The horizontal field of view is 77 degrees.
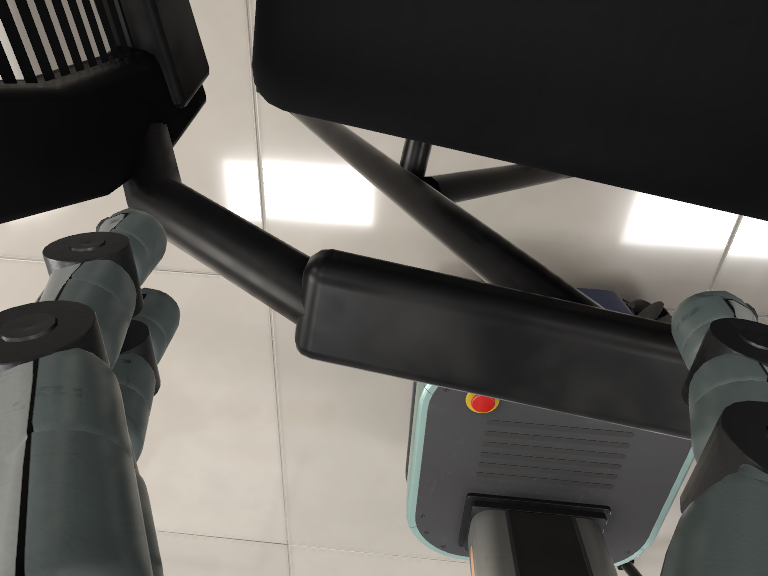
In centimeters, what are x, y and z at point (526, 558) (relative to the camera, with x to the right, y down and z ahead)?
(20.7, 39.4, 69.8)

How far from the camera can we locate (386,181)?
0.375 metres

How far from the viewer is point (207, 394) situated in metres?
1.061

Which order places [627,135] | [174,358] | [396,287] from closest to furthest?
1. [396,287]
2. [627,135]
3. [174,358]

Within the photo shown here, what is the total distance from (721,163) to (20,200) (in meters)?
0.367

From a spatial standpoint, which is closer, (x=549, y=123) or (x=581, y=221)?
(x=549, y=123)

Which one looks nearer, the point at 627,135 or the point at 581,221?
the point at 627,135

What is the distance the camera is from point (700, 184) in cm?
30.9

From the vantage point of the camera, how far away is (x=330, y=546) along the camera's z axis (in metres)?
1.278

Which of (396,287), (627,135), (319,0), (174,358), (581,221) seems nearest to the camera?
(396,287)

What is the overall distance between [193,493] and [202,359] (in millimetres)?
436

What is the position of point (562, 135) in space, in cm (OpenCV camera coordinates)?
(11.2, -9.5, 30.0)

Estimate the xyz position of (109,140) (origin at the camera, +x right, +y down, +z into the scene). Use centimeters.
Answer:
(-11.6, -6.2, 20.3)

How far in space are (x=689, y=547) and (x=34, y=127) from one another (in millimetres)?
216

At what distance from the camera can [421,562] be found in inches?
50.40

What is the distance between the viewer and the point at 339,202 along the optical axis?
83.2 cm

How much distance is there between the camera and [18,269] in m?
0.947

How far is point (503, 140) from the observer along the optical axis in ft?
1.002

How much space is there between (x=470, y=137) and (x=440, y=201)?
0.045 meters

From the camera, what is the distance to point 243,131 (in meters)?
0.788

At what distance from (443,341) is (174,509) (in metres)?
1.336

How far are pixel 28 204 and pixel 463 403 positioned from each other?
613 millimetres

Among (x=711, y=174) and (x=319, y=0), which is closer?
(x=319, y=0)
